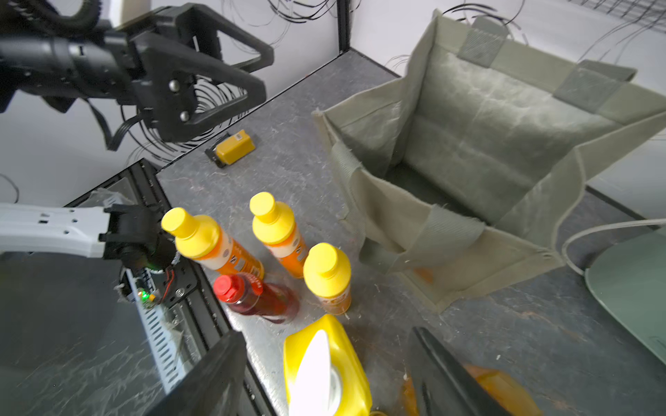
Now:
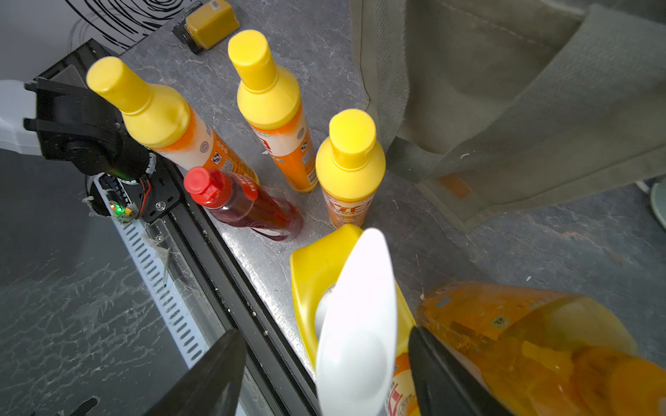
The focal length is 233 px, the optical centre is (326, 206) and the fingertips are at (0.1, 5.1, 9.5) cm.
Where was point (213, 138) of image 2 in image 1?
[232, 245]
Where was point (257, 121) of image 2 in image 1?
[265, 240]
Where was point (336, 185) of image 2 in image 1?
[316, 287]
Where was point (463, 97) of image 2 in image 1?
[406, 219]
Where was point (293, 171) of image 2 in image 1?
[291, 265]
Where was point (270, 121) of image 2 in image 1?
[274, 240]
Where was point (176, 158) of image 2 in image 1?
[205, 263]
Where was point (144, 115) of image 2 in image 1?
[191, 239]
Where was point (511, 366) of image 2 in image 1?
out of view
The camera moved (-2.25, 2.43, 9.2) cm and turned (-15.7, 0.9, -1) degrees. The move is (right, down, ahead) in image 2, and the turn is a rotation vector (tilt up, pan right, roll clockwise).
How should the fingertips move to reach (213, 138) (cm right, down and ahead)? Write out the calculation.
Match in image 1: (232, 245)
Lens distortion: small, but non-square pixels can throw off triangulation
Depth by eye ≈ 24.8 cm
Right of the camera ≈ -11.9 cm
Down from the camera ≈ -6.8 cm
Offset = (right, down, depth) − fingertips = (-11.9, -6.8, 24.8) − (0.1, 5.1, 9.5) = (-12.0, -11.9, 15.3) cm
Between the fingers? no
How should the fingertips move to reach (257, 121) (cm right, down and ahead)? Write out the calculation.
Match in image 1: (265, 240)
Lens distortion: small, but non-square pixels can throw off triangulation
Depth by eye ≈ 19.3 cm
Right of the camera ≈ -5.7 cm
Down from the camera ≈ -6.6 cm
Offset = (right, down, depth) − fingertips = (-5.7, -6.6, 19.3) − (0.1, 5.1, 9.5) = (-5.8, -11.7, 9.8) cm
Between the fingers? no
